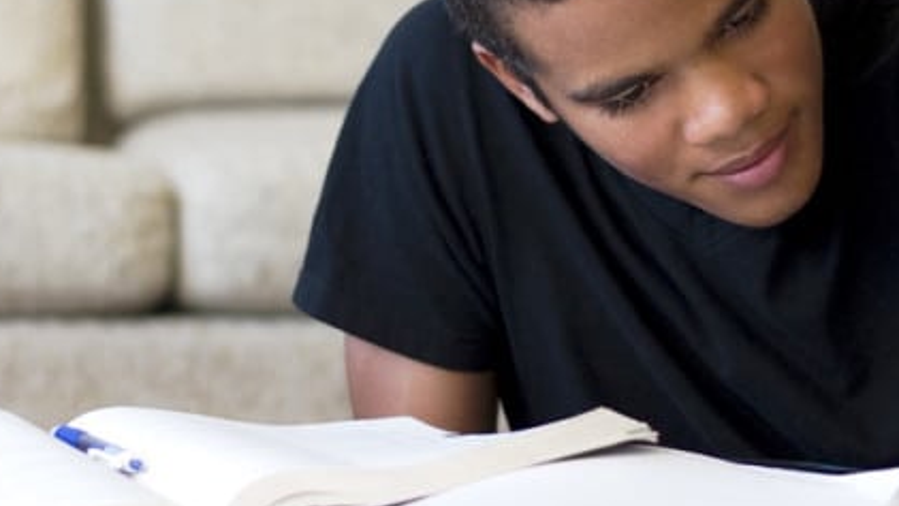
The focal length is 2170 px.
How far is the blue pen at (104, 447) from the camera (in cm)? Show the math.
Edge pixels: (56, 427), (144, 470)
True span across the view ≈ 4.3 cm
Span in pixels = sqrt((144 - 56)^2 + (470 - 427)^2) = 98 px
Depth = focal length * true span / span in pixels = 2170 * 4.3 / 98 = 95.2 cm
